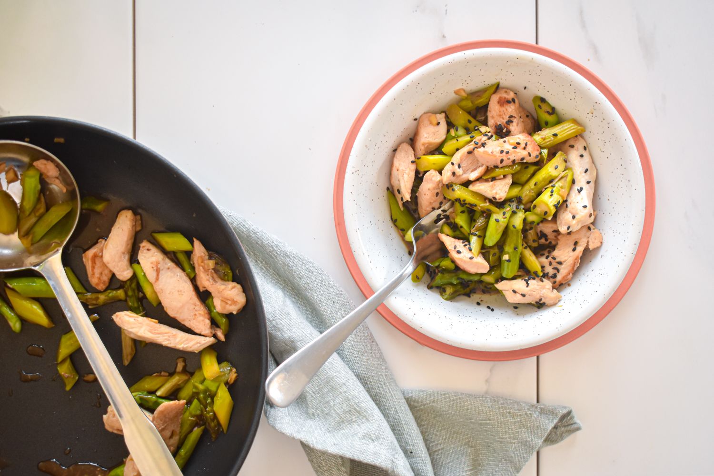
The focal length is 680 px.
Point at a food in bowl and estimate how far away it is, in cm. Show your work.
Position in the image: (499, 196)
Opposite edges: (448, 106), (557, 301)
Apparent size = √((557 − 448)² + (301 − 106)²) = 223 px
Physical size ≈ 14.2 cm
Depth = focal length × physical size ÷ apparent size = 680 × 14.2 ÷ 223 = 43.3 cm
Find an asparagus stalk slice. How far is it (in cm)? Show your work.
Position in the image: (512, 244)
Opposite edges: (507, 277), (518, 209)
Apparent size = √((518 − 507)² + (277 − 209)²) = 69 px
Physical size ≈ 4.4 cm
Depth = focal length × physical size ÷ apparent size = 680 × 4.4 ÷ 69 = 43.4 cm
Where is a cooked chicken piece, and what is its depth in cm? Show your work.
Position in the image: (160, 332)
Opposite edges: (111, 317), (215, 342)
Apparent size = √((215 − 111)² + (342 − 317)²) = 107 px
Physical size ≈ 6.7 cm
Depth = focal length × physical size ÷ apparent size = 680 × 6.7 ÷ 107 = 42.6 cm
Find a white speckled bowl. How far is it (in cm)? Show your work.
Position in the image: (611, 199)
Opposite edges: (352, 128), (637, 270)
Apparent size = √((637 − 352)² + (270 − 128)²) = 318 px
Physical size ≈ 19.9 cm
Depth = focal length × physical size ÷ apparent size = 680 × 19.9 ÷ 318 = 42.6 cm
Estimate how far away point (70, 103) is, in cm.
46.2
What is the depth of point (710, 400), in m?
0.473
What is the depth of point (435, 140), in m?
0.434
